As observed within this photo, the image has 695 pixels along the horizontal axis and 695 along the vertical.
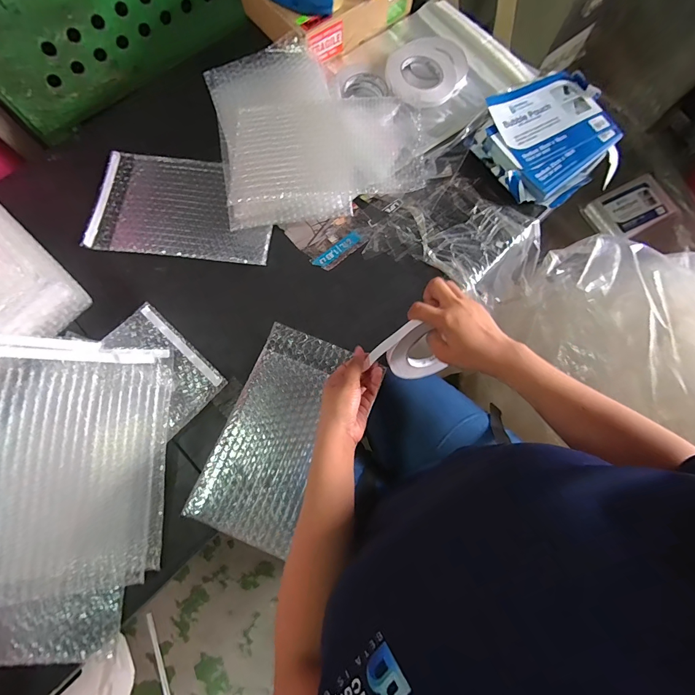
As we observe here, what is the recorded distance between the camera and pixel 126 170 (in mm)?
616

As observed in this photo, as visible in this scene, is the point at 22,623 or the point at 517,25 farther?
the point at 517,25

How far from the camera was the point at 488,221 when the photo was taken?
0.61 m

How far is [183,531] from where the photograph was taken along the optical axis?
1.628 feet

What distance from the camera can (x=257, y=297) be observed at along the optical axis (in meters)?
0.57

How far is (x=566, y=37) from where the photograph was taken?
3.381 feet

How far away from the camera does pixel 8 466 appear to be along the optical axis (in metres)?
0.42

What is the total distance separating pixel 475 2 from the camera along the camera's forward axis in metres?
1.03

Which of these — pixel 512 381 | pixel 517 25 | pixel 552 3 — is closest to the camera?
pixel 512 381

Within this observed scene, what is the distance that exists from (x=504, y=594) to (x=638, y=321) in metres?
0.53

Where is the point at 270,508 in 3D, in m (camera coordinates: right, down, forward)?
(-0.107, 0.223, 0.493)

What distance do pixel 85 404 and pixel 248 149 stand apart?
0.45m

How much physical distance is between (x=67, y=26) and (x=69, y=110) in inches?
5.62

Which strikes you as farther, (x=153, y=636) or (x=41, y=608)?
(x=153, y=636)

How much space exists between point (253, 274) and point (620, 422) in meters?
0.52

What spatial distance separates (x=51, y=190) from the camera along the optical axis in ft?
1.98

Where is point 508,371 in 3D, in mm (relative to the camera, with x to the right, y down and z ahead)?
(179, 27, 396)

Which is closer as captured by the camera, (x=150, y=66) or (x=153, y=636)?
(x=150, y=66)

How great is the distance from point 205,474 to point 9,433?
0.23 m

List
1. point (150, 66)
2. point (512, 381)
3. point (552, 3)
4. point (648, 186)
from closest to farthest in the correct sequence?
point (512, 381) → point (150, 66) → point (552, 3) → point (648, 186)

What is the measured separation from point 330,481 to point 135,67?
917 mm

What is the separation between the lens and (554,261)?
740 millimetres

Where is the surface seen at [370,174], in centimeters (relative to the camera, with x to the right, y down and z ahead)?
(3.9, -29.1, 59.9)
